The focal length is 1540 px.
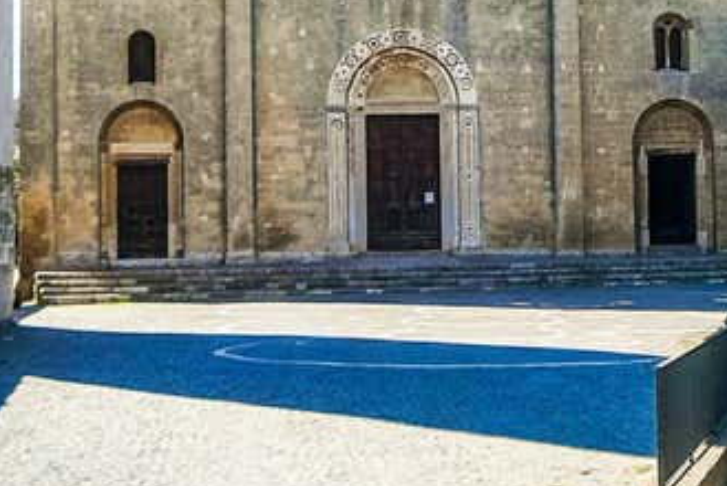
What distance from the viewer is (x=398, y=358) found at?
1629 centimetres

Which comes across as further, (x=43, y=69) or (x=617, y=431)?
(x=43, y=69)

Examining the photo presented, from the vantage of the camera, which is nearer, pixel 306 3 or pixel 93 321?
pixel 93 321

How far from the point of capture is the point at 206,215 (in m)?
30.0

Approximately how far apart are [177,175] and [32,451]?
19.6 meters

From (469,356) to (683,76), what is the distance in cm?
1535

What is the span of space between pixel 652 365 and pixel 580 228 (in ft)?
48.5

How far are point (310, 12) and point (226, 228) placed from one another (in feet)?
14.8

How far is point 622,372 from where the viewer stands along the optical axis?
14.8 meters

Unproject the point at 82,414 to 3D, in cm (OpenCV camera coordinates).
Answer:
(-221, 135, 1273)

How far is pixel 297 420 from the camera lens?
489 inches

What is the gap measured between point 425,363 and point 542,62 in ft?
50.5

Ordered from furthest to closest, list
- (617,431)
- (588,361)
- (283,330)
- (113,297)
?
(113,297) → (283,330) → (588,361) → (617,431)

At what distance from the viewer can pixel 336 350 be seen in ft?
56.4

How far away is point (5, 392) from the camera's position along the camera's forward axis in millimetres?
13997

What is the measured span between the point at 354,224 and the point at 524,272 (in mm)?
3909

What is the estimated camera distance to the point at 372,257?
30152mm

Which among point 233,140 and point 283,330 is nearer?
point 283,330

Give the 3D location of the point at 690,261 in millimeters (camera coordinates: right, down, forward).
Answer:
(6160, 373, 28750)

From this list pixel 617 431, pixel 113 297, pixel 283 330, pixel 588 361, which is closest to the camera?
pixel 617 431

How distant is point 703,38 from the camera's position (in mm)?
30157

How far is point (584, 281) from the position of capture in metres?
28.1

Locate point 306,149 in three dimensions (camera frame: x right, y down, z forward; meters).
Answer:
(-1.10, -1.82, 30.12)
